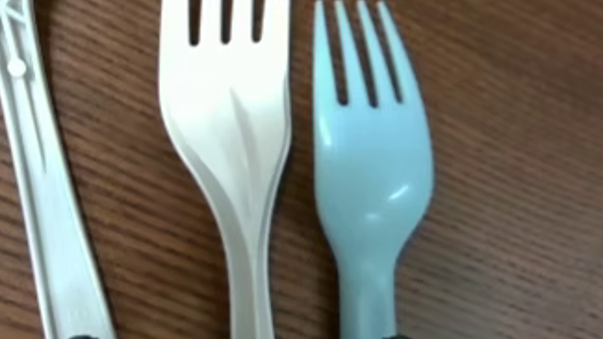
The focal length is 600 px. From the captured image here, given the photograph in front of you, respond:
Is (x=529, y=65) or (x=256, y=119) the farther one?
(x=529, y=65)

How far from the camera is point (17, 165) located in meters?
0.108

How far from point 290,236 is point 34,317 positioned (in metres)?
0.054

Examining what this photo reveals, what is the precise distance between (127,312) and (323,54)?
66 mm

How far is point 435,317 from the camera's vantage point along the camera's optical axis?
0.469 ft

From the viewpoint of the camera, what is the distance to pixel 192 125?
116 mm

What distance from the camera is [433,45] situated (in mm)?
139

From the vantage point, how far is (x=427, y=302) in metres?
0.142

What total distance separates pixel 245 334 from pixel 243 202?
0.028 meters

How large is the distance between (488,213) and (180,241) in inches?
2.87

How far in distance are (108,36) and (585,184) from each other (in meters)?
0.119

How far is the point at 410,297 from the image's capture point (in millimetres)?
141

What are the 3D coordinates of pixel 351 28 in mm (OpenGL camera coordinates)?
(10, 30, -129)

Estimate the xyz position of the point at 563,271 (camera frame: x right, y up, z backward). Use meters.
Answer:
(0.064, -0.025, -0.155)

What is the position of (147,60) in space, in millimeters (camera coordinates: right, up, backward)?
(-31, 22, -117)

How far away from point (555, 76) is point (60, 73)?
115mm

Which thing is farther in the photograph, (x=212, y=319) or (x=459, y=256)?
(x=459, y=256)

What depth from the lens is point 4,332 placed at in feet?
0.362

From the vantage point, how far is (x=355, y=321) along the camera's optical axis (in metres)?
0.132

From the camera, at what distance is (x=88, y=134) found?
11.4 cm

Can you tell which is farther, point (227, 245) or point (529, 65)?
point (529, 65)
